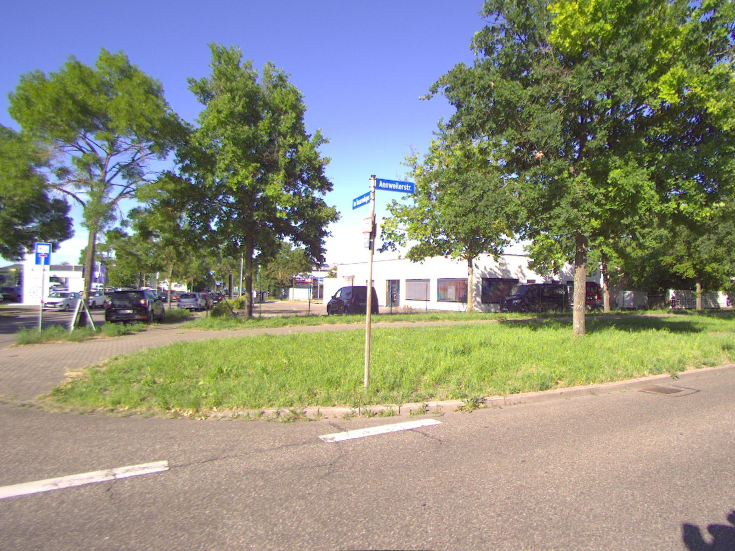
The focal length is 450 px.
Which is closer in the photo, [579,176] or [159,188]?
[579,176]

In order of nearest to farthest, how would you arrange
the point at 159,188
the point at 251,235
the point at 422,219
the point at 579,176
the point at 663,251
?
the point at 579,176 → the point at 159,188 → the point at 251,235 → the point at 422,219 → the point at 663,251

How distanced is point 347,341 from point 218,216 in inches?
475

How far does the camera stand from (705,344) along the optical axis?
10.5 m

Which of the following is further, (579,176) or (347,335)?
(347,335)

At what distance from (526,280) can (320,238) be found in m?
21.7

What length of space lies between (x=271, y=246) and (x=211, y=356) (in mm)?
8766

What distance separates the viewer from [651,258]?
35.6 m

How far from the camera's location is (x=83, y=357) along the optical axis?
10.3 metres

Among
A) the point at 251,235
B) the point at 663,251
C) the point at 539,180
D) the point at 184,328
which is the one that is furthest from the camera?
the point at 663,251

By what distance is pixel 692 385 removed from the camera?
23.4 feet

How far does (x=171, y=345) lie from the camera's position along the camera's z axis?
1090 cm

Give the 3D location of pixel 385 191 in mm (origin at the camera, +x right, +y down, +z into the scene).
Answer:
(260, -1138, 6403)

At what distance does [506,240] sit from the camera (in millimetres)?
24028

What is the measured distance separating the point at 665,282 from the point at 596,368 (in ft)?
132

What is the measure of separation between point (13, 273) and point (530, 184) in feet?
213

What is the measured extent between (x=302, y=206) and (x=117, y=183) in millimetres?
6394

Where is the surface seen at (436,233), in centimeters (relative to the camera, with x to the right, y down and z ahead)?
(366, -217, 2389)

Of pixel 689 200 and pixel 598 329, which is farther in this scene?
pixel 598 329

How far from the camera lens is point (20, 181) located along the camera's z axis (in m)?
12.7

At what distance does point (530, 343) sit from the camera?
967 cm

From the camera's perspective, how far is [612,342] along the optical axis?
1065 centimetres

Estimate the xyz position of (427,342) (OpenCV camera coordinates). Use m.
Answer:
(1.52, 1.62, 11.22)
